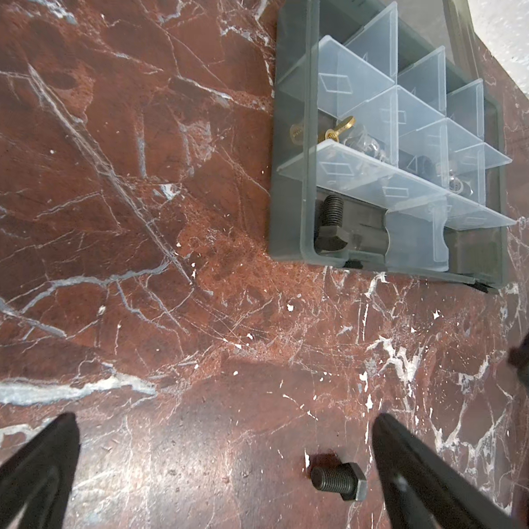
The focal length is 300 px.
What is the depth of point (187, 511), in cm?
18.6
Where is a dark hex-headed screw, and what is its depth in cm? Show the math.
Pixel: (343, 478)
Edge pixels: (314, 487), (366, 480)
Apparent size = √((366 - 314)² + (487 - 480)²) = 52 px
Real size ≈ 4.2 cm
Distance from the camera = focal length · real size / apparent size = 300 · 4.2 / 52 = 24.2 cm
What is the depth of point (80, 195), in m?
0.17
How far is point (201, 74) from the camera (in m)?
0.21
